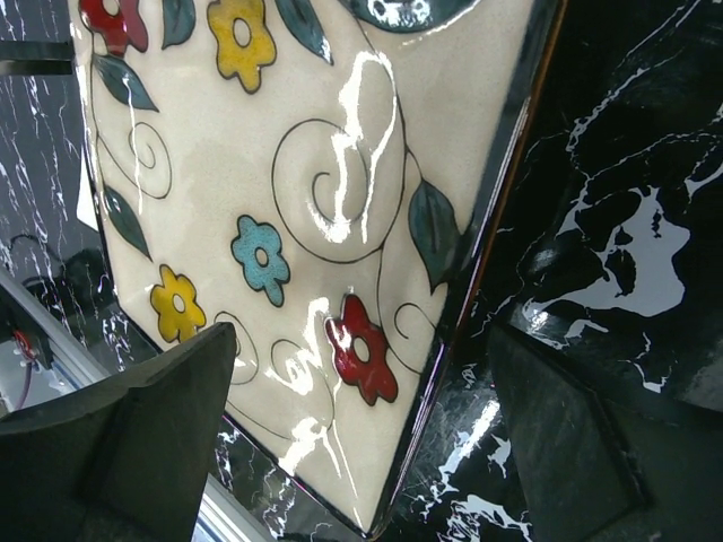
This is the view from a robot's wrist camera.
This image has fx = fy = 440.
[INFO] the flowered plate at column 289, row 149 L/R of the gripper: Left
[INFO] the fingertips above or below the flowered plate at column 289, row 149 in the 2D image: Below
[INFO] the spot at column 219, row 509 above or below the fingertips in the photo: Below
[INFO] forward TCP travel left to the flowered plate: 5.1 cm
